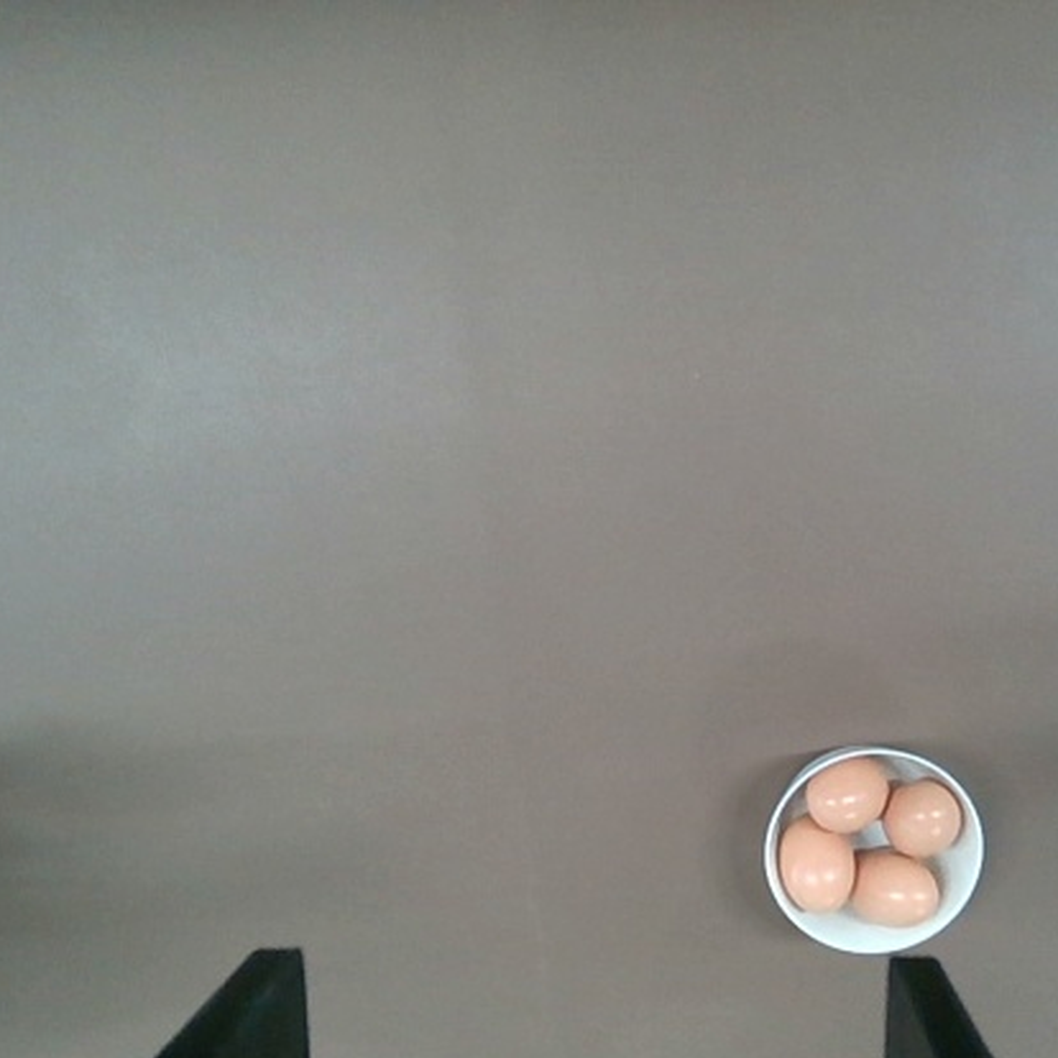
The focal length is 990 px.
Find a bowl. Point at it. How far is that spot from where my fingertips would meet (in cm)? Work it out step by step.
Where the fingertips would meet: at (605, 977), depth ≈ 16.4 cm
Bowl: at (836, 931), depth ≈ 54.3 cm
Ahead = object depth - fingertip depth = 54.3 - 16.4 = 37.9 cm
Right of the fingertips ≈ 10.2 cm
Down from the fingertips ≈ 11.3 cm
Total distance = √(ahead² + right² + down²) = √(37.9² + 10.2² + 11.3²) = 40.8 cm
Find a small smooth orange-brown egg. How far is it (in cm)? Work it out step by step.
Location: (923, 816)
Opposite edges: (885, 819), (962, 819)
Apparent span = 962 - 885 = 77 px
Physical span ≈ 4.0 cm
Depth = focal length · physical span / apparent span = 990 · 4.0 / 77 = 51.4 cm
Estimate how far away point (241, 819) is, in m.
0.590
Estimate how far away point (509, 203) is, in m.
0.527
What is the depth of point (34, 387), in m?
0.550
